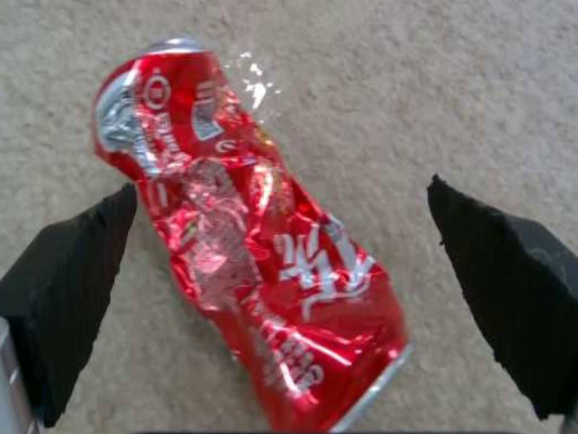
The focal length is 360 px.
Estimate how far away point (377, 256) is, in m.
0.177
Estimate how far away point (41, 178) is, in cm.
16.9
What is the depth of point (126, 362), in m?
0.149
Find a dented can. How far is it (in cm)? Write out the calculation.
Pixel: (247, 244)
Edge pixels: (177, 284), (309, 195)
Apparent span = √((309 − 177)² + (284 − 195)²) = 159 px
True span ≈ 6.1 cm
Depth = focal length × true span / apparent span = 360 × 6.1 / 159 = 13.8 cm
